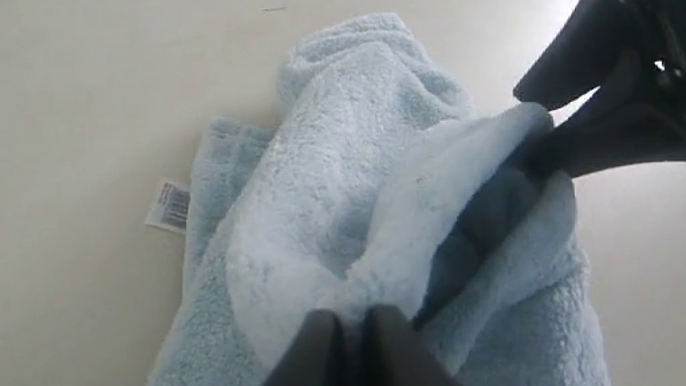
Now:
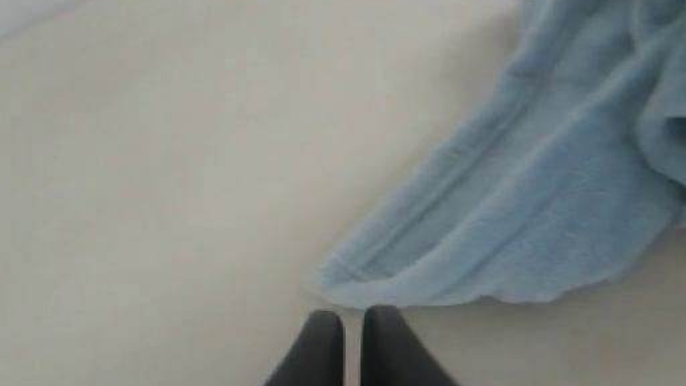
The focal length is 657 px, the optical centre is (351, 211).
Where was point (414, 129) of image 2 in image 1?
[151, 134]
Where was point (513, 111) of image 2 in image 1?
[264, 135]
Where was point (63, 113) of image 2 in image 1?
out of view
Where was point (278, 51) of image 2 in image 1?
out of view
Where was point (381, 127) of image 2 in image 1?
[110, 126]
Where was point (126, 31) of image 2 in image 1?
out of view
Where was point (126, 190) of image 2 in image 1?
out of view
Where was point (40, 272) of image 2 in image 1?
out of view
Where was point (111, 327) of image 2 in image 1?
out of view
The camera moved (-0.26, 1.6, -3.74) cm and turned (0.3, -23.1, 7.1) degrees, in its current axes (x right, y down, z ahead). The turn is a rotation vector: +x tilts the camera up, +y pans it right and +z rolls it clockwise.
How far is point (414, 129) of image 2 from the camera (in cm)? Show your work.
Match in image 1: (151, 134)
Lens distortion: small
Without the rotation = (151, 134) rotated by (-0.3, 23.1, -7.1) degrees = (414, 149)
Disparity in y = 149 - 129 = 20 px
Pixels from centre = 149 - 211 = -62 px
Depth = (focal length * move down - pixels from centre * move ahead) / disparity = (657 * 1.6 - (-62) * (-3.74)) / 20 = (1051.2 - 231.88) / 20 = 819.32 / 20 = 41.0 cm
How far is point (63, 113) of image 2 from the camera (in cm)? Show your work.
Match in image 1: out of view, so can't triangulate
Estimated depth ≈ 44.8 cm
